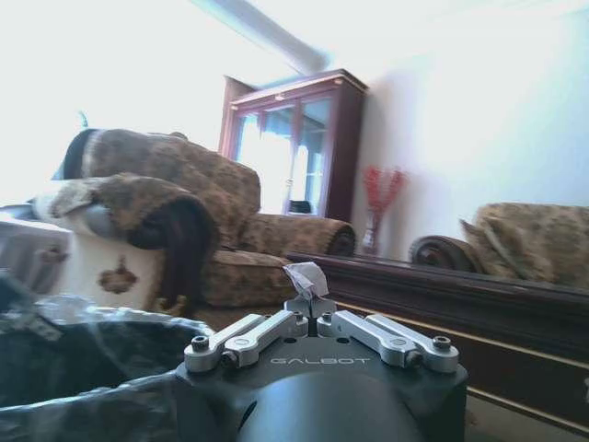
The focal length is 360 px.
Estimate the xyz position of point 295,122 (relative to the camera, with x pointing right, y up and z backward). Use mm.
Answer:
(55, 914, -3242)

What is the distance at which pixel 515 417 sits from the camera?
0.56 metres

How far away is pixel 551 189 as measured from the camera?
2211mm

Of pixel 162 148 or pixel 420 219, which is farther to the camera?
pixel 420 219

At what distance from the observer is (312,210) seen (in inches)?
118.73

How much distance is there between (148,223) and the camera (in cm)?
101.5

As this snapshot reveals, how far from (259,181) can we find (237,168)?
0.515 feet

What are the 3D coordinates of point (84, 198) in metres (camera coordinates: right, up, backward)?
(-0.617, 0.078, -1.073)

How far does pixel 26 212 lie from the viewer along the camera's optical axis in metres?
2.13

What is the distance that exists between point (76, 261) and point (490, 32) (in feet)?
9.85

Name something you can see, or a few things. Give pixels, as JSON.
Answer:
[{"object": "small pale scrap", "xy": [306, 276]}]

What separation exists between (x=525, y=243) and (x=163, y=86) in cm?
331.3

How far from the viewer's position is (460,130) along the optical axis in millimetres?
2639

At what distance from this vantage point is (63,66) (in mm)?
2916

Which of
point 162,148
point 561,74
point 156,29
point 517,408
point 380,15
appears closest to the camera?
point 517,408

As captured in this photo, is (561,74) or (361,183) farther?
(361,183)

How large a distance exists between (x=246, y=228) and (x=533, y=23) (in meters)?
2.39

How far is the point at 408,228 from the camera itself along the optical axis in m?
2.81
